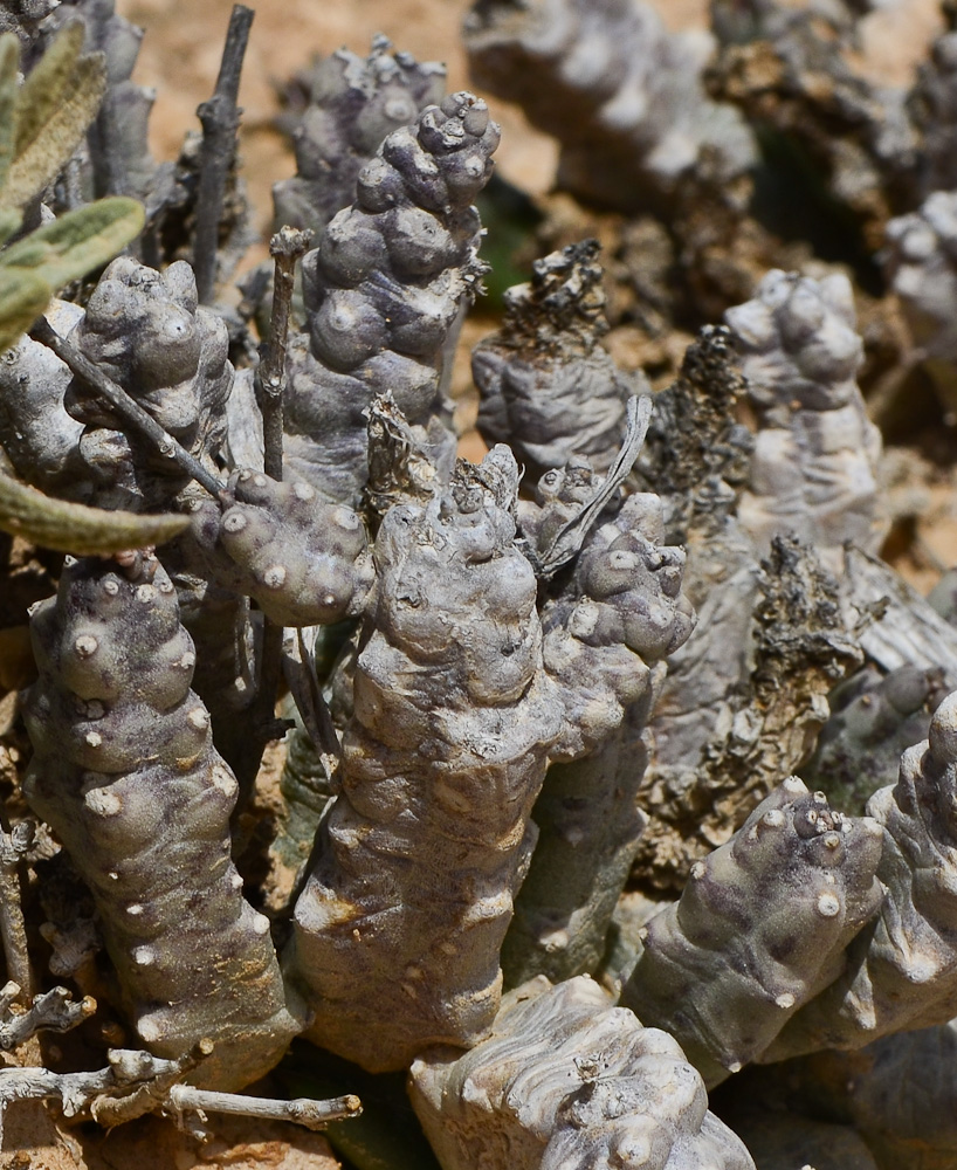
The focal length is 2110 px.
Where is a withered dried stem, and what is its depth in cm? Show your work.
Location: (266, 1106)
Opposite edges: (167, 1099), (359, 1113)
Size in pixels = sqrt((359 - 167)**2 + (1113 - 1099)**2) = 193 px
Actual size ~ 1.8 cm
Distance from the camera = focal length * actual size / size in pixels = 2110 * 1.8 / 193 = 19.7 cm
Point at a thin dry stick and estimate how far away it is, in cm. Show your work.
Location: (272, 445)
Opposite edges: (264, 743), (286, 227)
Size in pixels = sqrt((286 - 264)**2 + (743 - 227)**2) = 516 px
Actual size ~ 4.8 cm
Distance from the camera = focal length * actual size / size in pixels = 2110 * 4.8 / 516 = 19.6 cm
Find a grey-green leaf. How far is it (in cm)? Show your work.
Location: (48, 84)
Opposite edges: (15, 151), (80, 20)
Size in pixels = sqrt((80 - 15)**2 + (151 - 20)**2) = 146 px
Actual size ~ 1.2 cm
Distance from the camera = focal length * actual size / size in pixels = 2110 * 1.2 / 146 = 17.3 cm
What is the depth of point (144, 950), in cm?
20.0
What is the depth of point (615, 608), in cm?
20.5
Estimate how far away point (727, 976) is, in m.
0.208
